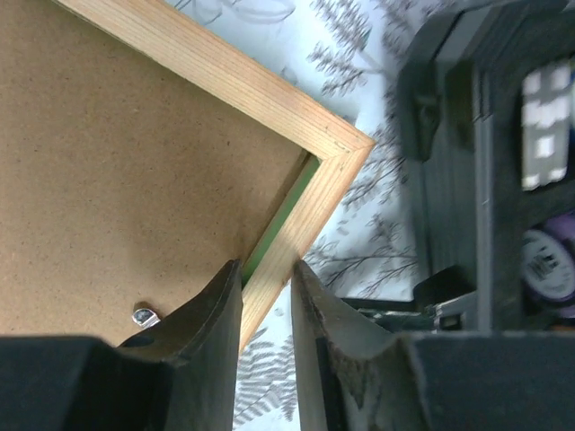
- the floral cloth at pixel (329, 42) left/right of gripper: right
